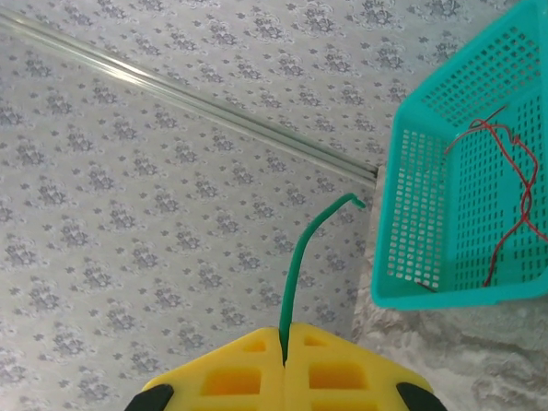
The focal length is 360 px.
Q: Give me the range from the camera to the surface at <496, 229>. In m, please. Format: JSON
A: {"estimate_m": 0.457}
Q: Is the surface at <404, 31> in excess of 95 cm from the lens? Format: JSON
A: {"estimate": false}
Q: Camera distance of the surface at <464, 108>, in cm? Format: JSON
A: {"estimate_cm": 54.8}
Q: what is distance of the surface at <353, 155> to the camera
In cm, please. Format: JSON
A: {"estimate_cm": 85.6}
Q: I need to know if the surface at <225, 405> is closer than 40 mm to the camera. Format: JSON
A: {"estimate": false}
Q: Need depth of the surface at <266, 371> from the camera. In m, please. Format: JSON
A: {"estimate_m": 0.068}
